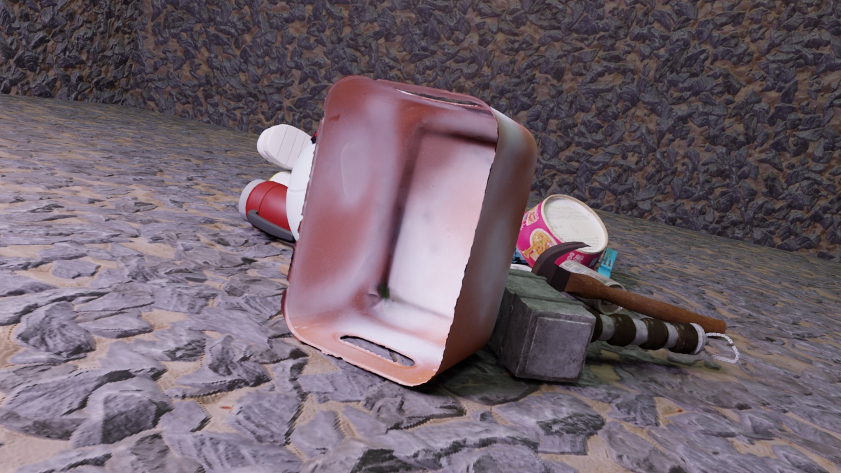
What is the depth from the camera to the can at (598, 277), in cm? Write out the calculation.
Edges: (565, 260), (624, 289)
Physical span across the view ≈ 10.8 cm
Span in pixels = √((624 - 565)² + (289 - 260)²) = 66 px
Focal length ≈ 600 px
Depth = focal length × physical span / span in pixels = 600 × 10.8 / 66 = 98.2 cm
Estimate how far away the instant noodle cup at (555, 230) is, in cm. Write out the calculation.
Edges: (518, 235), (608, 235)
Physical span across the view ≈ 16.5 cm
Span in pixels = 608 - 518 = 90 px
Depth = focal length × physical span / span in pixels = 600 × 16.5 / 90 = 110.0 cm
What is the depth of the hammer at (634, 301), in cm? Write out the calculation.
Edges: (539, 255), (725, 324)
Physical span across the view ≈ 29.5 cm
Span in pixels = √((725 - 539)² + (324 - 255)²) = 198 px
Depth = focal length × physical span / span in pixels = 600 × 29.5 / 198 = 89.4 cm
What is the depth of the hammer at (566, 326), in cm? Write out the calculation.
Edges: (505, 287), (737, 360)
Physical span across the view ≈ 28.8 cm
Span in pixels = √((737 - 505)² + (360 - 287)²) = 243 px
Depth = focal length × physical span / span in pixels = 600 × 28.8 / 243 = 71.1 cm
